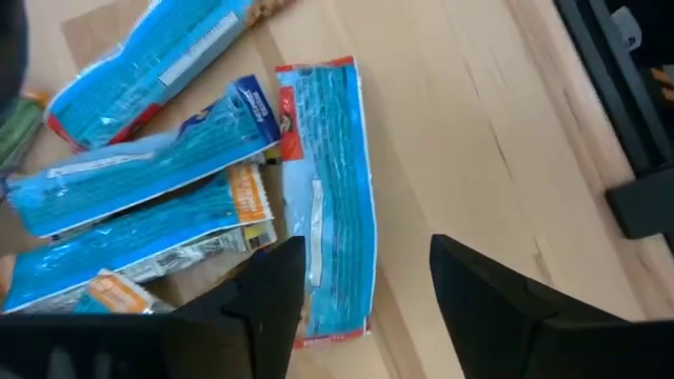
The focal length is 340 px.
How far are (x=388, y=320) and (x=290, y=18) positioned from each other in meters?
0.15

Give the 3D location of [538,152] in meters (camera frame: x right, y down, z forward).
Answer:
(0.094, -0.019, 0.160)

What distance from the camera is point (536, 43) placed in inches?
6.38

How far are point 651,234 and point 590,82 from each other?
75 mm

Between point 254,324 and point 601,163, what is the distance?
17.3cm

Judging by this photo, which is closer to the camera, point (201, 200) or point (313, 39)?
point (201, 200)

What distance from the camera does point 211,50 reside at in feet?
0.52

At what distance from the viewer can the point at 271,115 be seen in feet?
0.50

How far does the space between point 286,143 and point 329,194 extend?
2.8cm

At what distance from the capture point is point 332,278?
0.14m

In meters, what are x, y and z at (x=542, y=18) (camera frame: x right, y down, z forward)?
(0.098, -0.084, 0.162)

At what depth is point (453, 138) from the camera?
162 millimetres

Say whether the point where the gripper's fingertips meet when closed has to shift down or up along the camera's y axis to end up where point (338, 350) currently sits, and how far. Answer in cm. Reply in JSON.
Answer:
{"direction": "down", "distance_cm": 5.5}

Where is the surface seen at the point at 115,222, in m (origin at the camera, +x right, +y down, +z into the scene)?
(-0.100, 0.013, 0.150)

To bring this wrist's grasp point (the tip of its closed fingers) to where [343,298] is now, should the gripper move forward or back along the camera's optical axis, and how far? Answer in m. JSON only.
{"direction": "forward", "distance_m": 0.031}

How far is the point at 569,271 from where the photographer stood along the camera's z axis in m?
0.16

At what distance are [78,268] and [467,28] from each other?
211mm

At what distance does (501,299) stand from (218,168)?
0.12 m

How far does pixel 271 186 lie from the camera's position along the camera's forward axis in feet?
0.54

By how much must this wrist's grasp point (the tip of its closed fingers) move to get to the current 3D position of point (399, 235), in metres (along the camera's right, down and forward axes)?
(0.018, 0.001, 0.052)

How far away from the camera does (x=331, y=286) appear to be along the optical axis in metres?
0.14

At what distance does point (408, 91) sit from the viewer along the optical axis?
164mm

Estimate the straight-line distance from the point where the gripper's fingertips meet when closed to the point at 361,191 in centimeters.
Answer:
3.4
